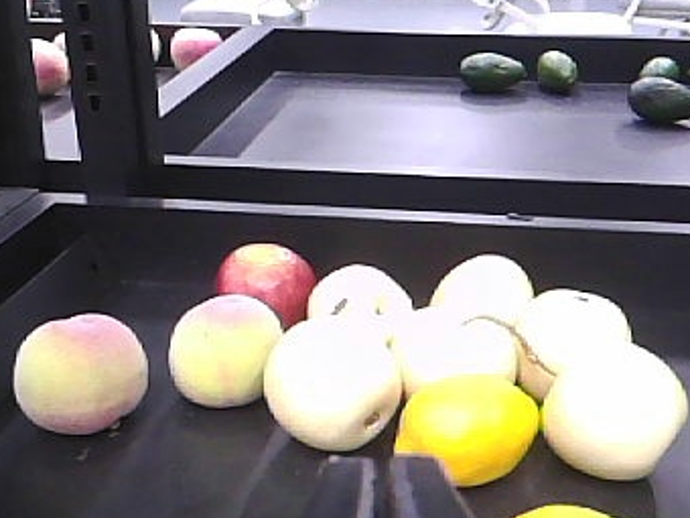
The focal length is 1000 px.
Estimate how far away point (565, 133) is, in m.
1.29
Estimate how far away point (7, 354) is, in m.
0.72
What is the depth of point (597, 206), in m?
0.90
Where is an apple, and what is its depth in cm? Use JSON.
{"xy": [224, 338], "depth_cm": 65.9}
